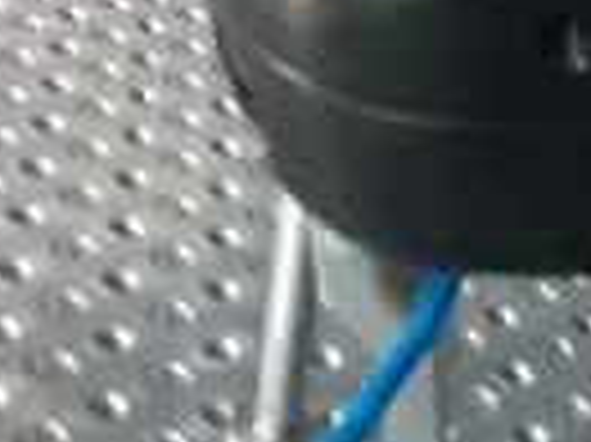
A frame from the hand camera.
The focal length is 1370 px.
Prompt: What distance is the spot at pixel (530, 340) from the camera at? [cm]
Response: ~29.0 centimetres

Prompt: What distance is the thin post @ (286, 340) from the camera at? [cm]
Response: ~23.3 centimetres

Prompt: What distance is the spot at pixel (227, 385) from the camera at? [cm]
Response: ~26.5 centimetres

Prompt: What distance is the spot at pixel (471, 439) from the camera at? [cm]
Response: ~26.0 centimetres

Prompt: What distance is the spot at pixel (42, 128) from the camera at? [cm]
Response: ~34.2 centimetres

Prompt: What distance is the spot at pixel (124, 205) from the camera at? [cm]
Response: ~31.4 centimetres

